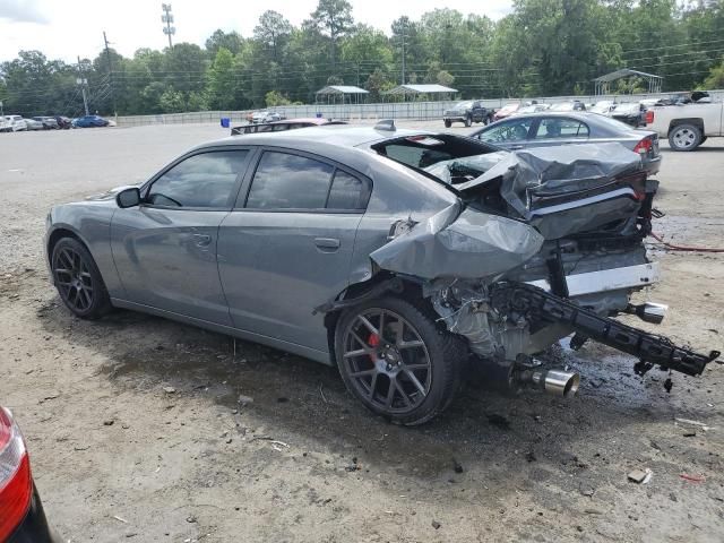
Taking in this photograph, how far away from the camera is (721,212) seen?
9.08 m

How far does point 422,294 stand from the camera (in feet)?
10.7

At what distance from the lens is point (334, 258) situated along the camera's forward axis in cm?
351

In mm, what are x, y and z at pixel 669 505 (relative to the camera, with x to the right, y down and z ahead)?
(1406, 1069, 2777)

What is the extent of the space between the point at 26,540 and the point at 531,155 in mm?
3070

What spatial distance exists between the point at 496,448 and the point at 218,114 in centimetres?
7169

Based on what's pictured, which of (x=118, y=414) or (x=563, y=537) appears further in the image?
(x=118, y=414)

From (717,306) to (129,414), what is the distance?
4.73 meters

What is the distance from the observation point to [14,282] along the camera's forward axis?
6.58m

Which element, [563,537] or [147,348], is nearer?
[563,537]

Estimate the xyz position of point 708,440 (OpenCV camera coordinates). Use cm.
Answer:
(187, 91, 327)

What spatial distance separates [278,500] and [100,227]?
2.94 m

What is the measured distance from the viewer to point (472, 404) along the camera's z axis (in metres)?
3.77

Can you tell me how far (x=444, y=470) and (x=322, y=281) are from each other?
125cm

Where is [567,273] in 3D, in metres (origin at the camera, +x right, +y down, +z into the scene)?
(1.20, 0.01, 3.54)

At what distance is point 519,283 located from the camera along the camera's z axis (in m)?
3.34

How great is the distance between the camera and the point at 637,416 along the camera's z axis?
11.6 ft

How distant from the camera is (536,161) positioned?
3.54m

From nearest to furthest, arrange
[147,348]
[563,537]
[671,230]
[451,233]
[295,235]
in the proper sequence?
[563,537]
[451,233]
[295,235]
[147,348]
[671,230]

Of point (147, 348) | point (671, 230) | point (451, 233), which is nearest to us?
point (451, 233)

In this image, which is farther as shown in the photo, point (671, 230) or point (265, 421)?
point (671, 230)

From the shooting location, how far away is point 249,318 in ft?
13.3

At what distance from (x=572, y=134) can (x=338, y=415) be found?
8.52 meters
